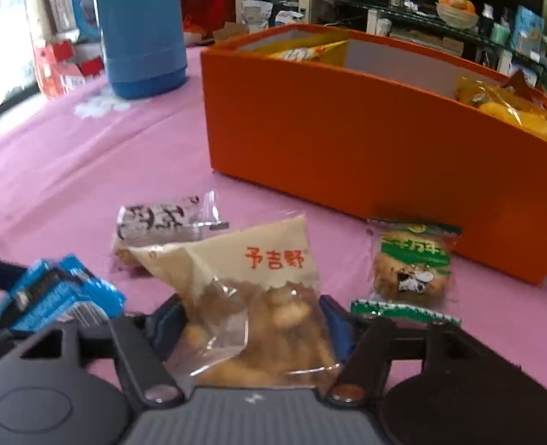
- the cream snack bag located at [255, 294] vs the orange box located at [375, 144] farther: orange box
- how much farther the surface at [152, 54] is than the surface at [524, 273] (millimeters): 190
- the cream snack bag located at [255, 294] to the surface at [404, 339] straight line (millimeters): 65
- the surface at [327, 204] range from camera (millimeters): 228
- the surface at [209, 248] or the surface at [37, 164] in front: surface at [209, 248]
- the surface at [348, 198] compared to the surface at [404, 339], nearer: surface at [404, 339]
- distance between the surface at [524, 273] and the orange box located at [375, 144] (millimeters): 148
